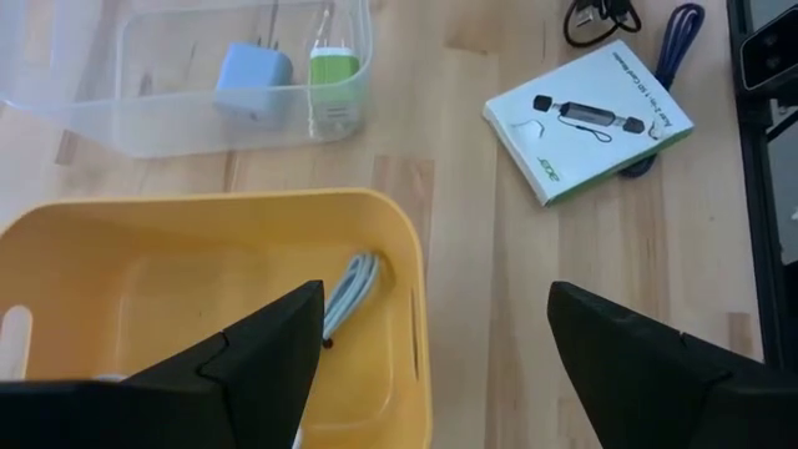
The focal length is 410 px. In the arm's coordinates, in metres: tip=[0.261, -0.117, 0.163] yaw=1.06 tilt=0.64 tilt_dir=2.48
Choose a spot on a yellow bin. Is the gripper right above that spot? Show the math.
Yellow bin: at (187, 250)
Where the gripper would land: (392, 326)
Offset right in the picture: about -0.134 m
Offset up in the picture: about 0.047 m
Picture right, in the arm's axes = (cos(yaw), sin(yaw)) = (cos(1.06), sin(1.06)) = (0.489, 0.872)
Picture up, in the arm's axes = (-sin(yaw), cos(yaw)) = (-0.872, 0.489)
Move = offset right * picture right + offset up * picture up = -0.134 * (0.489, 0.872) + 0.047 * (-0.872, 0.489) = (-0.107, -0.094) m
New position = tip + move = (0.261, -0.117) + (-0.107, -0.094) = (0.154, -0.211) m
Distance to move = sqrt((-0.107)^2 + (-0.094)^2) = 0.142 m
Lined up (within 0.02 m)? 0.142 >= 0.02, so no
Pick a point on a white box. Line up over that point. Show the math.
White box: at (586, 121)
Where the gripper would land: (392, 326)
Offset right in the picture: about 0.131 m
Offset up in the picture: about 0.138 m
Picture right, in the arm's axes = (cos(yaw), sin(yaw)) = (cos(1.06), sin(1.06)) = (0.489, 0.872)
Picture up, in the arm's axes = (-sin(yaw), cos(yaw)) = (-0.872, 0.489)
Move = offset right * picture right + offset up * picture up = 0.131 * (0.489, 0.872) + 0.138 * (-0.872, 0.489) = (-0.056, 0.182) m
New position = tip + move = (0.261, -0.117) + (-0.056, 0.182) = (0.205, 0.065) m
Distance to move = sqrt((-0.056)^2 + 0.182^2) = 0.190 m
Already lined up (within 0.02 m)? 0.190 >= 0.02, so no
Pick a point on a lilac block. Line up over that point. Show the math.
Lilac block: at (253, 76)
Where the gripper would land: (392, 326)
Offset right in the picture: about -0.097 m
Offset up in the picture: about 0.159 m
Picture right, in the arm's axes = (cos(yaw), sin(yaw)) = (cos(1.06), sin(1.06)) = (0.489, 0.872)
Picture up, in the arm's axes = (-sin(yaw), cos(yaw)) = (-0.872, 0.489)
Move = offset right * picture right + offset up * picture up = -0.097 * (0.489, 0.872) + 0.159 * (-0.872, 0.489) = (-0.186, -0.007) m
New position = tip + move = (0.261, -0.117) + (-0.186, -0.007) = (0.075, -0.124) m
Distance to move = sqrt((-0.186)^2 + (-0.007)^2) = 0.186 m
Already lined up (within 0.02 m)? 0.186 >= 0.02, so no
